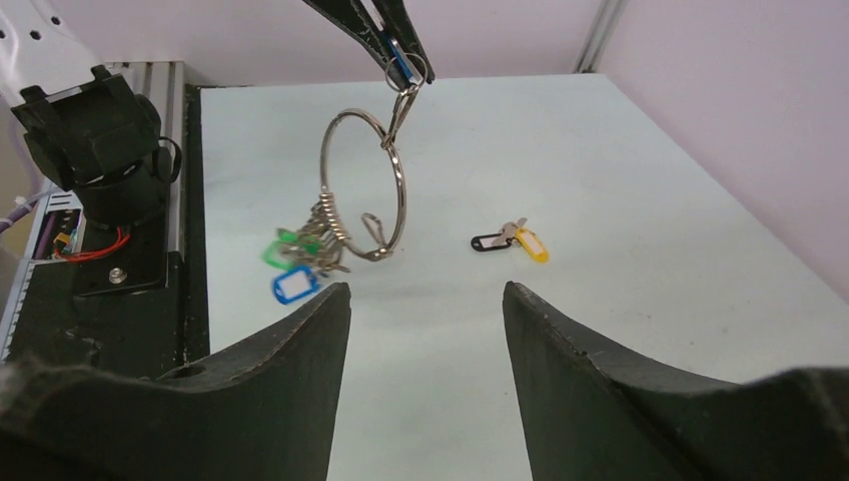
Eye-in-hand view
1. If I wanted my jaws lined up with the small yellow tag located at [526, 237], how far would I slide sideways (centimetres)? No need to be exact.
Roughly 11 centimetres to the right for the small yellow tag located at [526, 237].
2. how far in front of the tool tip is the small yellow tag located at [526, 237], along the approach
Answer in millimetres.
238 millimetres from the fingertips.
